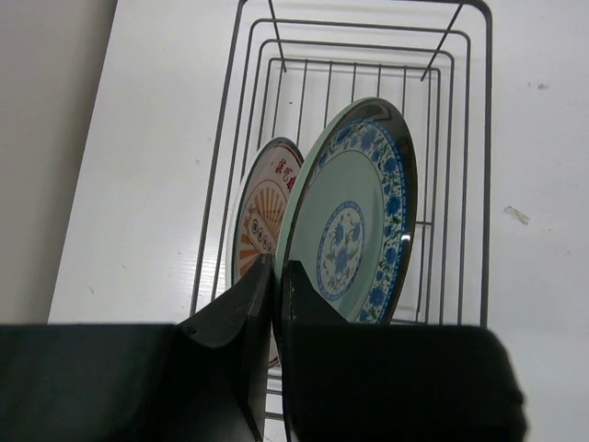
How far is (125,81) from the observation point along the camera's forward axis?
1.587 ft

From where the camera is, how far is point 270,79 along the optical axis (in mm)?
469

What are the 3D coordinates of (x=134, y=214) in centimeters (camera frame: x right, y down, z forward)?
(-20.1, -1.3, 45.3)

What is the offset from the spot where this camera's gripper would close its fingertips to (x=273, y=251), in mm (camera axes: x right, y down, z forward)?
(-13, 10, 195)

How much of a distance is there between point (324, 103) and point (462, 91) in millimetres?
174

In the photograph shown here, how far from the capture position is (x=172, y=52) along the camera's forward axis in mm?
487

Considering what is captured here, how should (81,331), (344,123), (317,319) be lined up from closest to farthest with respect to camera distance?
(81,331)
(317,319)
(344,123)

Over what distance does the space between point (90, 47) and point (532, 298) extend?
64.6cm

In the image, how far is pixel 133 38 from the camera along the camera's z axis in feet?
1.62

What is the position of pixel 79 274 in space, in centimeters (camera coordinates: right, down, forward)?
(-26.7, 6.3, 44.5)

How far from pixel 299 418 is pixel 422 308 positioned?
417 millimetres

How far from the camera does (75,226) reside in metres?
0.46

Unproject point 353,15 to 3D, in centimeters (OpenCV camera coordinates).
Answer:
(7.9, -27.8, 47.8)

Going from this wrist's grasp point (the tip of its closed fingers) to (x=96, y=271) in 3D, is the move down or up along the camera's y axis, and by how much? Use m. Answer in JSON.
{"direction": "down", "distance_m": 0.042}

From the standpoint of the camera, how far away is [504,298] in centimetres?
40.7

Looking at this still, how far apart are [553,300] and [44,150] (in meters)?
0.62

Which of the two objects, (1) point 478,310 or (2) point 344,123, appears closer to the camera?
(2) point 344,123

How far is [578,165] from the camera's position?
1.398 feet

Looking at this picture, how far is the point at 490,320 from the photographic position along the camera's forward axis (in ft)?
1.33

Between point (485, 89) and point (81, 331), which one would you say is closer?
point (81, 331)

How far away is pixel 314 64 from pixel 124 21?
27.5cm

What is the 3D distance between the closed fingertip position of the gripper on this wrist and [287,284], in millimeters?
41

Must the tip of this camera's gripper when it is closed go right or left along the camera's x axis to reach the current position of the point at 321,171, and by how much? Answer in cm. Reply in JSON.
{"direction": "right", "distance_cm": 1.8}

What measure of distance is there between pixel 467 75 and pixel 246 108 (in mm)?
284

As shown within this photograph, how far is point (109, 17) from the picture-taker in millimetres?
506

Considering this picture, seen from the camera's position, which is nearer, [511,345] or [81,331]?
[81,331]

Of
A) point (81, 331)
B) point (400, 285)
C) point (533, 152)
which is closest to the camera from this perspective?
point (81, 331)
